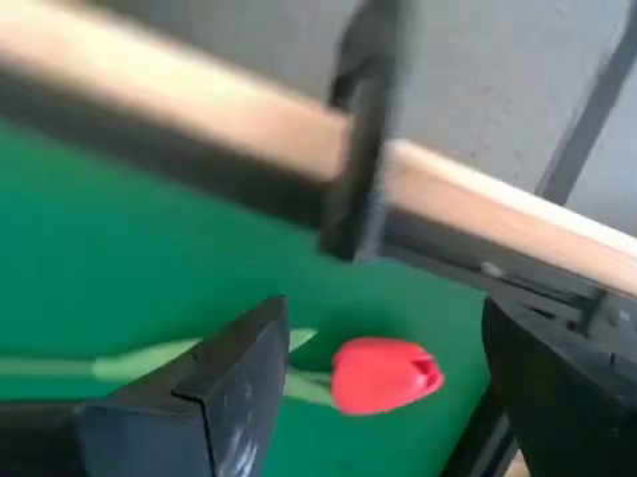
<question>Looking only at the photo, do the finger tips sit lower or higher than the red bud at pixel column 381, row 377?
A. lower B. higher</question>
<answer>B</answer>
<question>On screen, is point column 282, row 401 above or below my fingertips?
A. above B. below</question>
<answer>B</answer>
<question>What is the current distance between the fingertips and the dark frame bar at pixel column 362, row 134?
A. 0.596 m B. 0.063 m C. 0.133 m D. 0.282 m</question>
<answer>B</answer>
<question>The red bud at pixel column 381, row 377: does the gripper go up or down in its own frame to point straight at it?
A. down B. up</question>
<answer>A</answer>
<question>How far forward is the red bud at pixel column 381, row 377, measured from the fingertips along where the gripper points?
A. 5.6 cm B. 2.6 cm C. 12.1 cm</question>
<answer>A</answer>
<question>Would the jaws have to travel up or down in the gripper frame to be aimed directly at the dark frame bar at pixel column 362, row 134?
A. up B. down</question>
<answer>A</answer>
